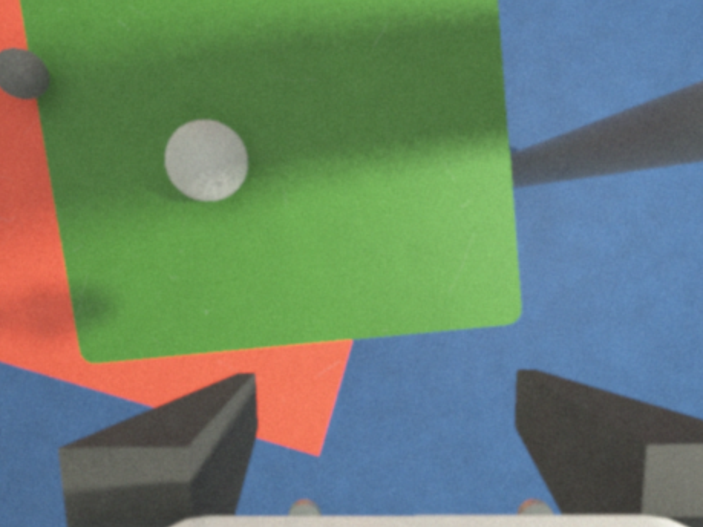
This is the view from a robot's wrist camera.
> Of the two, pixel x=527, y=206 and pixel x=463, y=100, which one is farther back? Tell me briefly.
Pixel x=527, y=206 is the farther one.
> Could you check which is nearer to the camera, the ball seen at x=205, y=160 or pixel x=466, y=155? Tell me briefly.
The ball seen at x=205, y=160 is nearer the lens.
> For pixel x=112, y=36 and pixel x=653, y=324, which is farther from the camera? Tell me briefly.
Pixel x=653, y=324, I'd say.
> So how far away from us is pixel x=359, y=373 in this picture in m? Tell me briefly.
The depth is 1.198 m.
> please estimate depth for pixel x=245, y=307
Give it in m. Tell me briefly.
Looks like 0.400 m.
